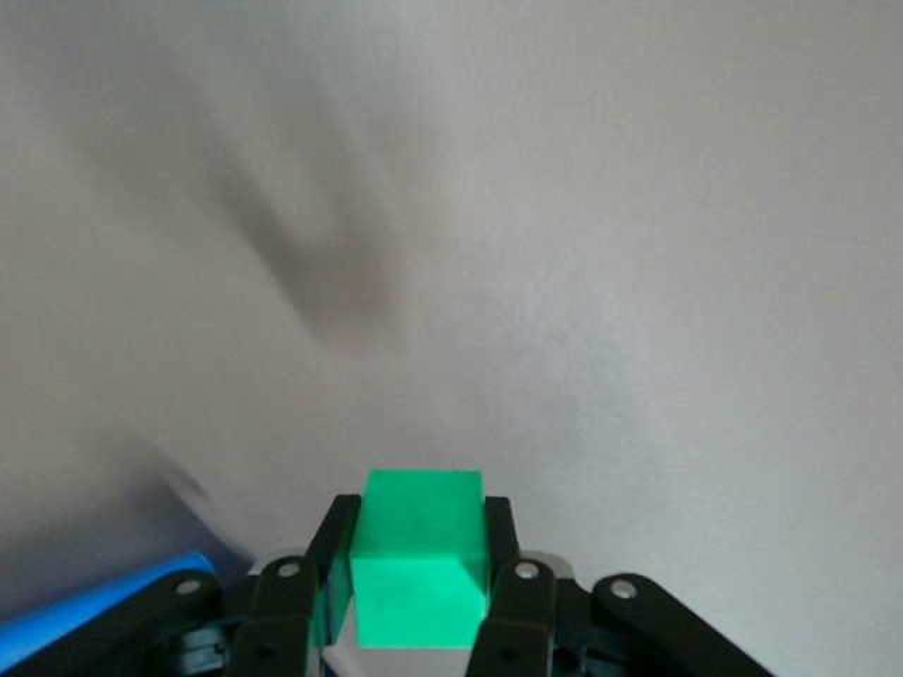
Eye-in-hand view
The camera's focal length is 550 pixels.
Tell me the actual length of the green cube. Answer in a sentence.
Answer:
The overall length of the green cube works out to 0.045 metres.
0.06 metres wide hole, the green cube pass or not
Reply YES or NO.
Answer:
YES
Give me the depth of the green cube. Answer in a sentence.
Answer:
The distance from the camera to the green cube is 0.133 metres.
